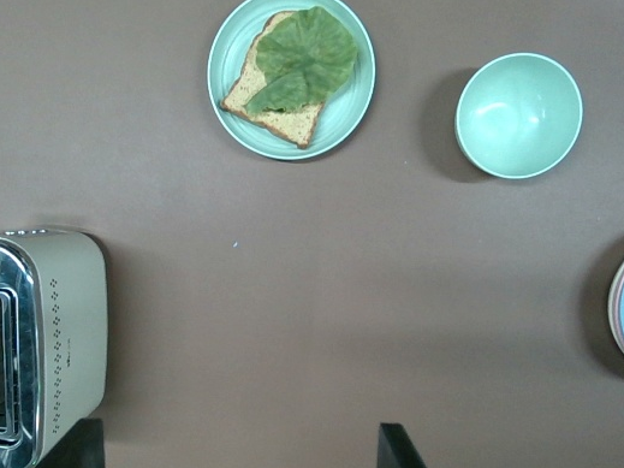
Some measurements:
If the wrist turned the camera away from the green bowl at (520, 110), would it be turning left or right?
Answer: Left.
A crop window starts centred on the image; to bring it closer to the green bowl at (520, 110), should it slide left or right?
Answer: Right.
